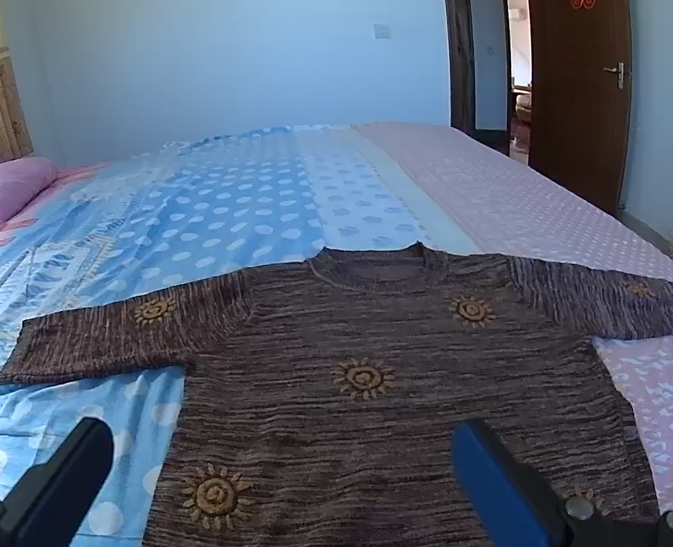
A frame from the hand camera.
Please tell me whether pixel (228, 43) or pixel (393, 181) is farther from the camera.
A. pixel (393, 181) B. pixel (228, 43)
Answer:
B
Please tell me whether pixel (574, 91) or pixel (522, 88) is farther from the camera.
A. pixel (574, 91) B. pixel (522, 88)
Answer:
B
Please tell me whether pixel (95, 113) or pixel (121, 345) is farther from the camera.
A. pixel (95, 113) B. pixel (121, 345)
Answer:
A
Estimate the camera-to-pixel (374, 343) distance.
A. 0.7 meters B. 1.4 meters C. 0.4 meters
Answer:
C
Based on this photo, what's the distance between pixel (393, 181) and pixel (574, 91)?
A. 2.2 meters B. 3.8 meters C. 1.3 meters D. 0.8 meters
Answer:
A
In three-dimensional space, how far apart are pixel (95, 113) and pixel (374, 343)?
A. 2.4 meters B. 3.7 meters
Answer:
A
